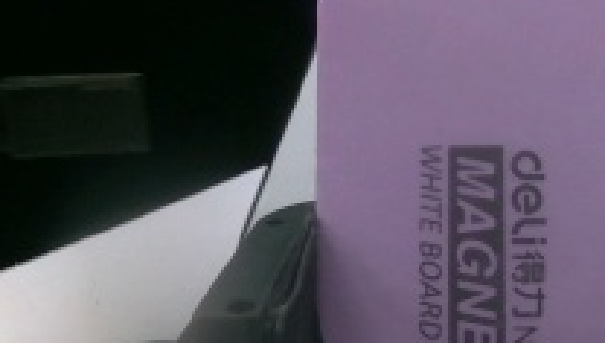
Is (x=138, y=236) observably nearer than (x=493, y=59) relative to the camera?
No

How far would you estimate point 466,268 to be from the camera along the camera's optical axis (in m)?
0.080

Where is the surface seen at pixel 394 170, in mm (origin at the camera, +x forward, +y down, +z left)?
(84, 0, -12)

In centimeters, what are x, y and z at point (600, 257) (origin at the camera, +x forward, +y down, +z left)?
(7.7, 1.1, -3.9)

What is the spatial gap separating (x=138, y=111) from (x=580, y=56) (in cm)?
15.0

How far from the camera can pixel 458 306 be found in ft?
0.263

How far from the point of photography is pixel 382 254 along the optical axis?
0.273ft

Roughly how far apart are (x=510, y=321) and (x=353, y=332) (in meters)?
0.021

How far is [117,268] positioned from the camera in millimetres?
422

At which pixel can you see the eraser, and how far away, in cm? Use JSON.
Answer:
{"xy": [475, 286], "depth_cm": 8.0}

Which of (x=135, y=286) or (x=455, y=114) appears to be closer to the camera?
(x=455, y=114)

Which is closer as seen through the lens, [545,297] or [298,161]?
[545,297]

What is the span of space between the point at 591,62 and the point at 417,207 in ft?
0.101

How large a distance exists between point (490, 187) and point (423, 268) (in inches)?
0.55

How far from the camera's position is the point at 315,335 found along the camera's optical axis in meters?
0.082

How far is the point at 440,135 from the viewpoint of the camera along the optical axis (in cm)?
8.4

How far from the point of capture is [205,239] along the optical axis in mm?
434

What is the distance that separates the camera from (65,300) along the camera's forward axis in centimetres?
39.7
